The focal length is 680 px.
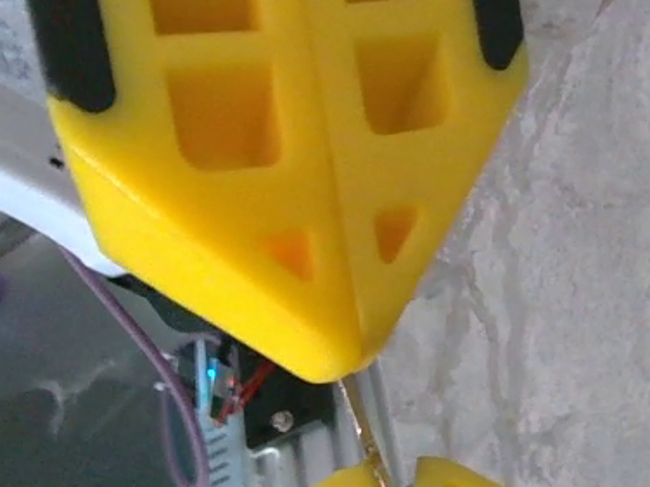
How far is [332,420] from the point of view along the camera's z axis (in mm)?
451

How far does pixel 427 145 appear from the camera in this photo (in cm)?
7.1

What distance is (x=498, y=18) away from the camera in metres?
0.073

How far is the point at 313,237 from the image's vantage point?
0.068 m

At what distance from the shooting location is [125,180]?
6.4 centimetres

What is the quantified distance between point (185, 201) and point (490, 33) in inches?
1.48

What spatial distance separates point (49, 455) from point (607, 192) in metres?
0.509

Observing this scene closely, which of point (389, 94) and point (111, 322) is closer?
point (389, 94)

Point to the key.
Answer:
(369, 429)

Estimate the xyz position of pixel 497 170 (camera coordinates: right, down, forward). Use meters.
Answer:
(0.123, -0.053, 0.474)

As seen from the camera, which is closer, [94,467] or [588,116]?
[588,116]

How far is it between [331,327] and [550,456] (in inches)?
12.98

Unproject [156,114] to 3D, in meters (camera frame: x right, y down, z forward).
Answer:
(-0.015, -0.012, 0.064)

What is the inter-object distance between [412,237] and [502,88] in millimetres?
20

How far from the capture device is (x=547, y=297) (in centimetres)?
40.3

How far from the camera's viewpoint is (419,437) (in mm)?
408

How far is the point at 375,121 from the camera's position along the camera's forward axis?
0.261 ft

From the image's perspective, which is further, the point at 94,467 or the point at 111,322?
the point at 111,322
